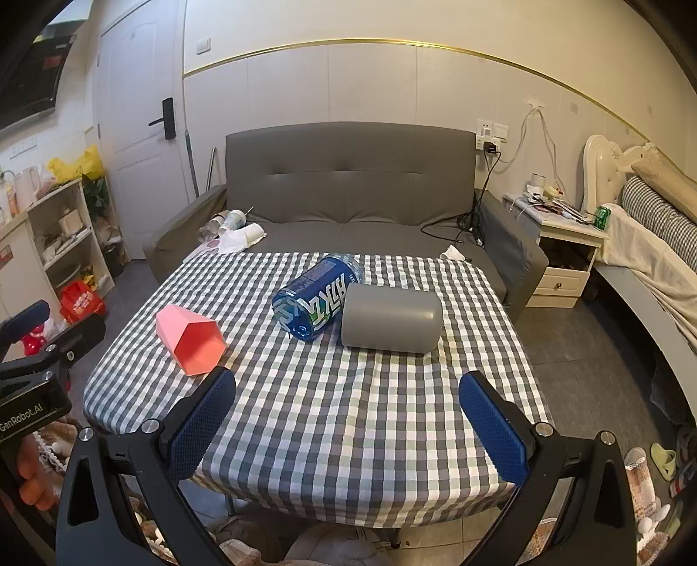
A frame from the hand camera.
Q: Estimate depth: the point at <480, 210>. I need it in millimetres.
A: 1005 mm
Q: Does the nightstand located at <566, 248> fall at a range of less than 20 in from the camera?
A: No
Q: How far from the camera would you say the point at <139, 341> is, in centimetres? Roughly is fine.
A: 30 cm
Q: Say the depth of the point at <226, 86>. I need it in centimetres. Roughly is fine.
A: 94 cm
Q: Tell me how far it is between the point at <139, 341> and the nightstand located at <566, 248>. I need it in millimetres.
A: 1761 mm
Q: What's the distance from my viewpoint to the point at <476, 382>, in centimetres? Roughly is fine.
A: 9 cm
